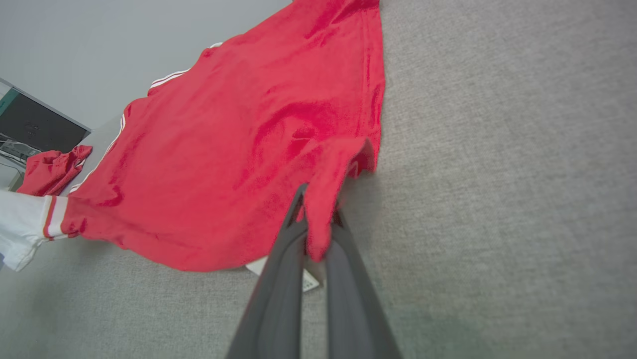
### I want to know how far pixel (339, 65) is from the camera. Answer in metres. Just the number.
0.192

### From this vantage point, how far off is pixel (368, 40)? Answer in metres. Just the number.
0.194

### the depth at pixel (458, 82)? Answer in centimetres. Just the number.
14.8

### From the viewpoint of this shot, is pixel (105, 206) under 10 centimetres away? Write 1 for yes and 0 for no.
0

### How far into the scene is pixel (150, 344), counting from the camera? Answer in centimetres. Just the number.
16.6

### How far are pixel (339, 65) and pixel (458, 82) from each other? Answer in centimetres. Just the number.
8.8

